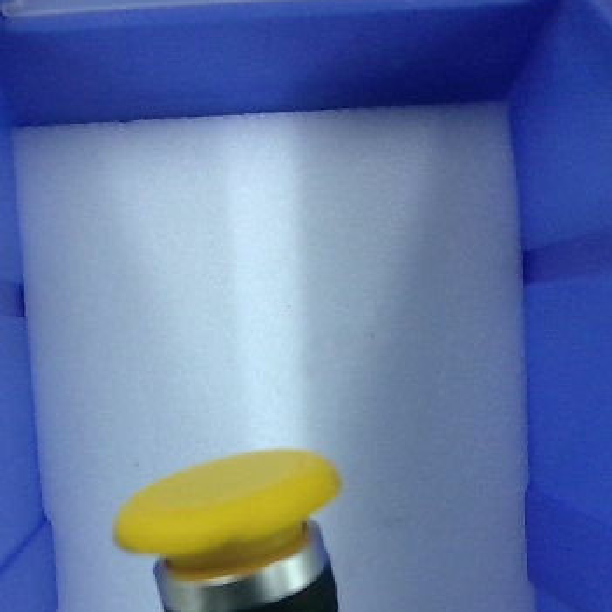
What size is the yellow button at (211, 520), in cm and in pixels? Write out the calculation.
Real span ≈ 4.3 cm
Endpoints: (121, 546), (339, 484)
Span in the image = √((339 - 121)² + (546 - 484)²) = 227 px
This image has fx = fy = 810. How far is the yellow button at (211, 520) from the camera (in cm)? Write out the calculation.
Distance = focal length × real span / span in the image = 810 × 4.3 / 227 = 15.3 cm
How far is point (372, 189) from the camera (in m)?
0.29
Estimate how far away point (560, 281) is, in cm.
26.3
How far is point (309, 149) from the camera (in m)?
0.29
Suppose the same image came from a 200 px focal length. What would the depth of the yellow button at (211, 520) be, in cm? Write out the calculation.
Distance = focal length × real span / span in the image = 200 × 4.3 / 227 = 3.8 cm
